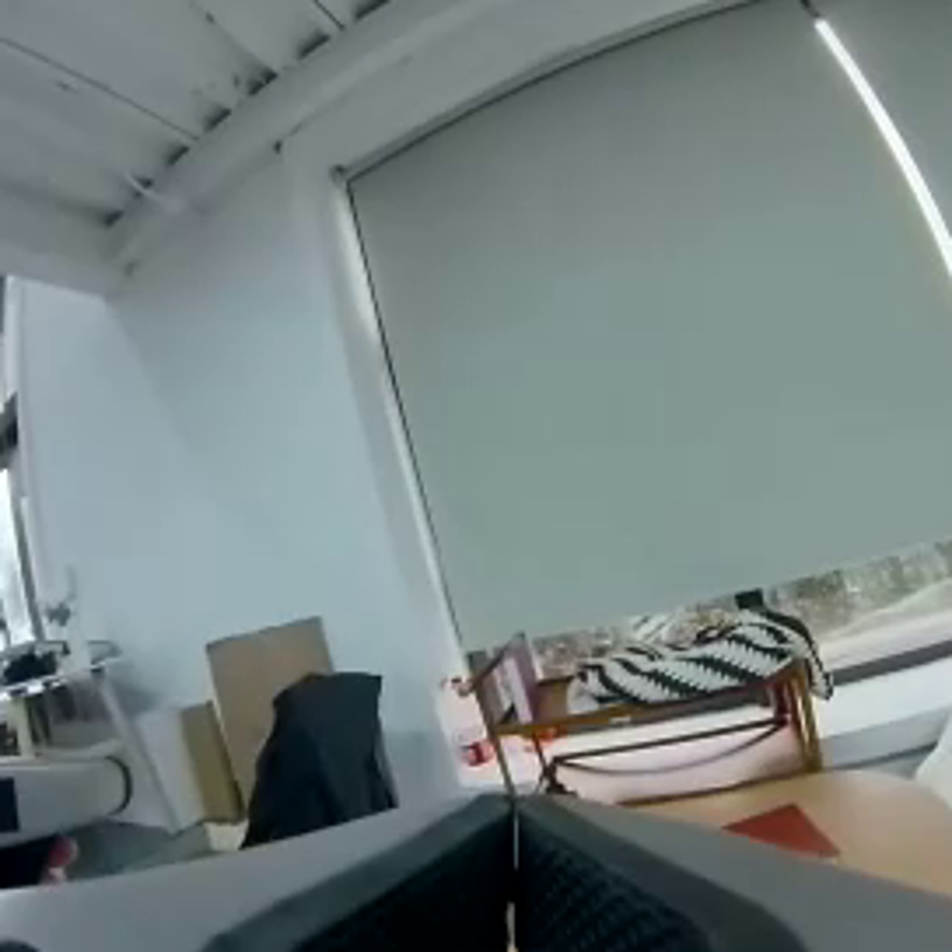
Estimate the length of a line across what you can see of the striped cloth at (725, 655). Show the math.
True size ≈ 47.2 cm
Endpoints: (588, 664), (815, 650)
Size in pixels = √((815 - 588)² + (664 - 650)²) = 227 px
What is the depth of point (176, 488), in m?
1.900
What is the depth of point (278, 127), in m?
1.528
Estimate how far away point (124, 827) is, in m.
1.908
